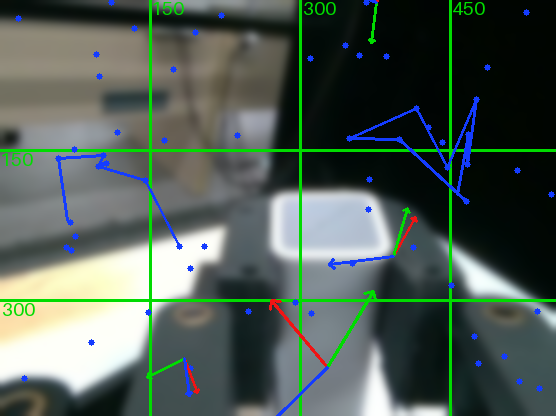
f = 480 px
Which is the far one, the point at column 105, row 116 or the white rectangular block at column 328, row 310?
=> the point at column 105, row 116
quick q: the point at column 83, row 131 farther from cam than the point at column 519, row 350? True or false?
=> true
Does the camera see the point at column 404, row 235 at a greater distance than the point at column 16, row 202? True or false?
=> false
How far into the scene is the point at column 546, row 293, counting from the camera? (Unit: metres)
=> 1.22 m
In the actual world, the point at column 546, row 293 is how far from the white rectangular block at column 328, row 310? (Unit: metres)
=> 1.32 m
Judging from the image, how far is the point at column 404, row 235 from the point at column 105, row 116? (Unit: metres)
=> 1.45 m
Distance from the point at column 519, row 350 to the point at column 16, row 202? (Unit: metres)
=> 1.74 m
